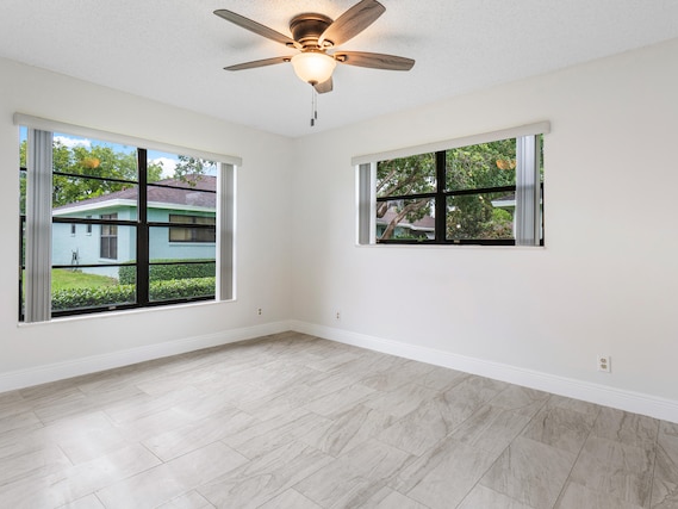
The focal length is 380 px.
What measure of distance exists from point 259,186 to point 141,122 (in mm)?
1513

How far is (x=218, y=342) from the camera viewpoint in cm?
449

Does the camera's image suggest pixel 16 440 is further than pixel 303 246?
No

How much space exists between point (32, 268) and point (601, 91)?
15.7ft

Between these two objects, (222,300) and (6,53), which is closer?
(6,53)

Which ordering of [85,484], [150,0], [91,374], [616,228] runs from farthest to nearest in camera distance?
1. [91,374]
2. [616,228]
3. [150,0]
4. [85,484]

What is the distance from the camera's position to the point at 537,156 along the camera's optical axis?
326cm

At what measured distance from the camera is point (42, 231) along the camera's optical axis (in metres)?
3.23

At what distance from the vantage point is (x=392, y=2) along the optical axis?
2287 mm

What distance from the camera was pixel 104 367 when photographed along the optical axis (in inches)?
141

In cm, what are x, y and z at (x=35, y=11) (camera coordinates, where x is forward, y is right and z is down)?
(243, -193, -155)

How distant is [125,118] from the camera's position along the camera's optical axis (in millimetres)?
3707

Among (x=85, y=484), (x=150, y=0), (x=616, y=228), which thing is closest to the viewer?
(x=85, y=484)

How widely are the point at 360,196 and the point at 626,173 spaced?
2565 mm

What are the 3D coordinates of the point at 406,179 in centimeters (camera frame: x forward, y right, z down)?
(428, 76, -84)

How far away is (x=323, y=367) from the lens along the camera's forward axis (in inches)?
148

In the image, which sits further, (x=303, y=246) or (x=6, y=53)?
(x=303, y=246)

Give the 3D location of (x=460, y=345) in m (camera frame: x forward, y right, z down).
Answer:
(3.71, 1.18, 0.88)

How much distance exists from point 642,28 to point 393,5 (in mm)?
1680

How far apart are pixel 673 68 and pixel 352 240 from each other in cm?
316

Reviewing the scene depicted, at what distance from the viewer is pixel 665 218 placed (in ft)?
8.85

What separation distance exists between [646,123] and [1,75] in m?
4.94

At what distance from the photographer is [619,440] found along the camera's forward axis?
2.41m
